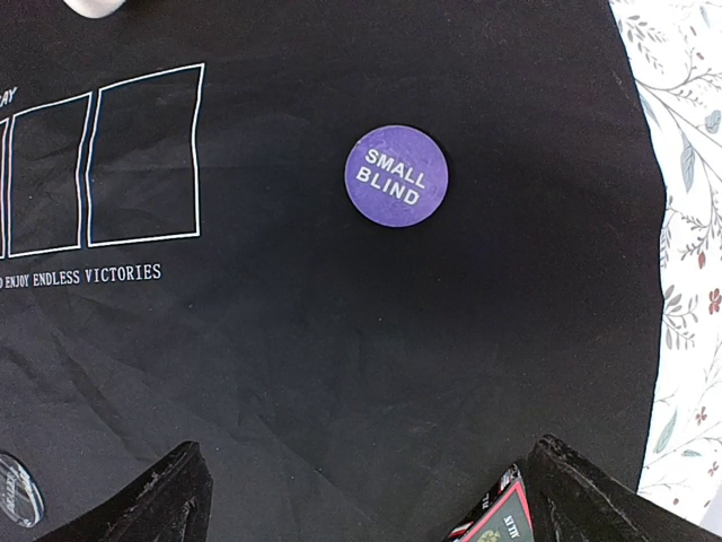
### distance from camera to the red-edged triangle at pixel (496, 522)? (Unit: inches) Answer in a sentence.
The z-distance from the camera to the red-edged triangle at pixel (496, 522) is 6.6 in.

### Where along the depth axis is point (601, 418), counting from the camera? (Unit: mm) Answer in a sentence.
Point (601, 418) sits 176 mm from the camera.

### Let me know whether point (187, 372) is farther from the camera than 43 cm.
Nope

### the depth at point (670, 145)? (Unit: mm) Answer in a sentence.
The estimated depth of point (670, 145) from the camera is 176 mm.

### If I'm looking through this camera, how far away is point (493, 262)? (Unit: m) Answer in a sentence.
Point (493, 262) has a depth from the camera of 0.175 m.

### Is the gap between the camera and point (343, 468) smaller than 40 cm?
Yep

